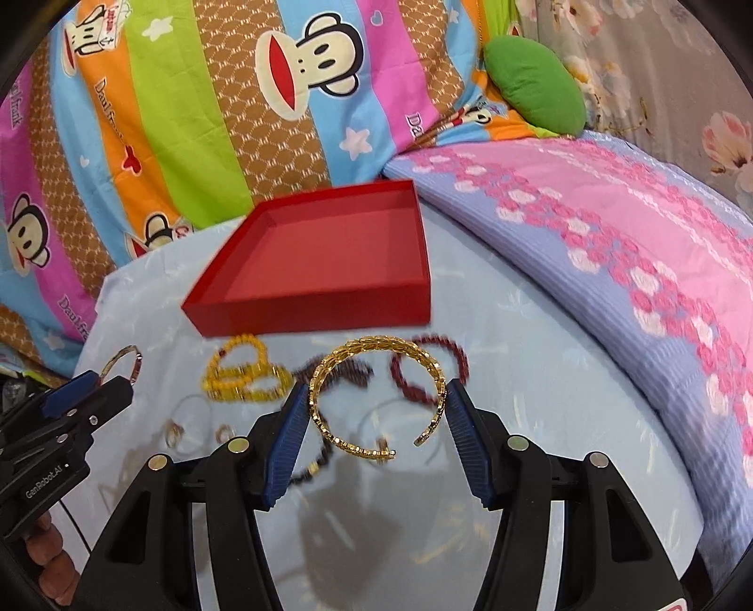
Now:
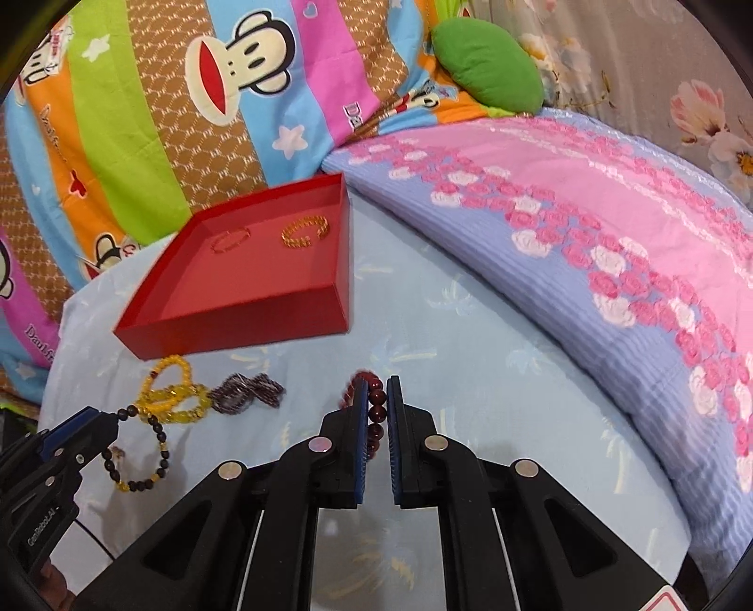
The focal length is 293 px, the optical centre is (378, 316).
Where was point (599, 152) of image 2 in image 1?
[637, 179]
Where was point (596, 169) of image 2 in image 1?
[634, 196]
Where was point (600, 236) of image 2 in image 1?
[638, 259]
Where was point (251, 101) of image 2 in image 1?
[320, 100]
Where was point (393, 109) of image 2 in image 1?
[450, 122]
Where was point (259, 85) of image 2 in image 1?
[329, 86]
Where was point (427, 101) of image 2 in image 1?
[480, 117]
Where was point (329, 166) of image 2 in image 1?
[392, 171]
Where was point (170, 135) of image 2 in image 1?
[236, 123]
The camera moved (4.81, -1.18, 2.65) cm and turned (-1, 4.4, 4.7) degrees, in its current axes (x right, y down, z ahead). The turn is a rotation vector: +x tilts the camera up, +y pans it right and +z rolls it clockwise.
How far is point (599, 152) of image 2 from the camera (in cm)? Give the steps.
In image 1: (637, 179)
Lens distortion: too large to triangulate
Estimated depth ≈ 37.9 cm
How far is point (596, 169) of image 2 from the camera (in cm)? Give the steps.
In image 1: (634, 196)
Lens distortion: too large to triangulate
Estimated depth ≈ 31.9 cm
